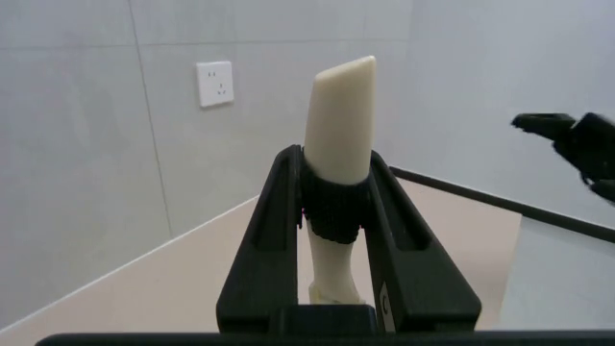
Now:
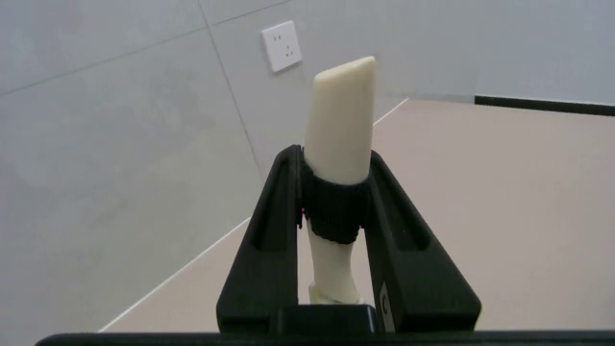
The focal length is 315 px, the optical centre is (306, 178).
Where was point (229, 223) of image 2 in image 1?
[117, 259]
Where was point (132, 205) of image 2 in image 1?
out of view
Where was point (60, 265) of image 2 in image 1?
out of view
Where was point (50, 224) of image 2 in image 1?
out of view
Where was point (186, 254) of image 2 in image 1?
[51, 292]
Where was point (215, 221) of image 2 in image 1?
[100, 255]
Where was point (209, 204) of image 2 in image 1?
[97, 234]
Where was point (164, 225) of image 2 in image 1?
[28, 253]
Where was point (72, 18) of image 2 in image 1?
out of view
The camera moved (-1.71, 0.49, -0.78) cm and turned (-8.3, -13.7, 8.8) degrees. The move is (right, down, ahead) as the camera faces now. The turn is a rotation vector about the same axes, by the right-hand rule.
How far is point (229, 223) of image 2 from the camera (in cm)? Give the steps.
Match in image 1: (117, 259)
Lens distortion: small
With the camera's turn undone = (117, 259) rotated by (8.3, 13.7, -8.8) degrees = (221, 225)
Shift in x = 221 - 229 = -8 px, too small to triangulate
Depth ~ 69.1 cm
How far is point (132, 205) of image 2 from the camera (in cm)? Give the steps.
Match in image 1: out of view, so can't triangulate
Depth ~ 53.6 cm
